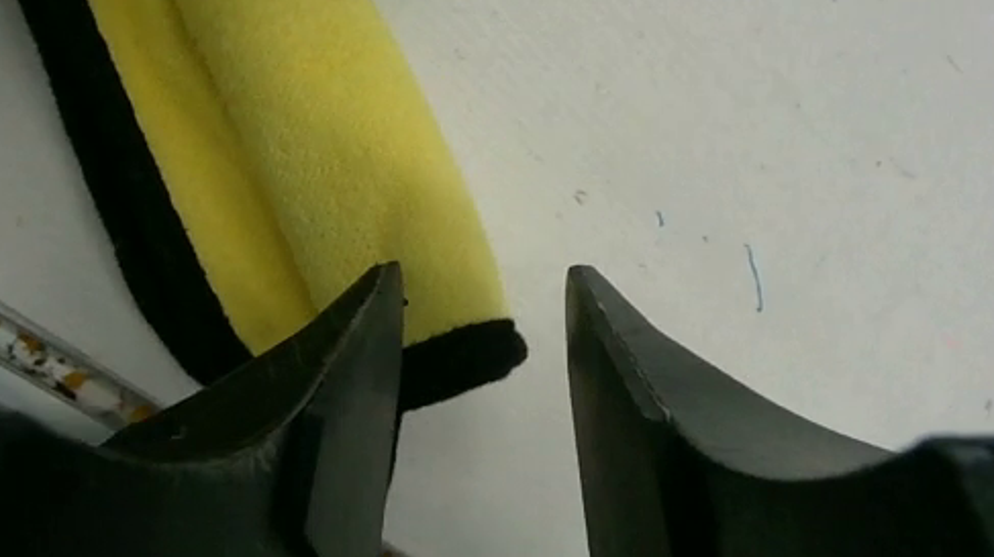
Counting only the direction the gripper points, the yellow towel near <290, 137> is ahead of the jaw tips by 4.3 cm.
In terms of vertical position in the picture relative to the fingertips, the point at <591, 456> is further down.
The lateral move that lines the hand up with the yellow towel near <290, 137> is 4.3 cm left.
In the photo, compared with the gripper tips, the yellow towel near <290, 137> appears higher.
